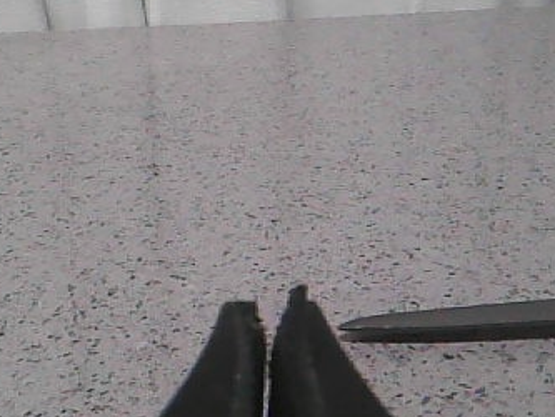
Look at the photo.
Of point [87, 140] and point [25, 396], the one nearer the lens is point [25, 396].
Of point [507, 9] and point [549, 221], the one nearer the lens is point [549, 221].
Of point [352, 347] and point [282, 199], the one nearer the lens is point [352, 347].
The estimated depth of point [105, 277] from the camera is 12 inches.
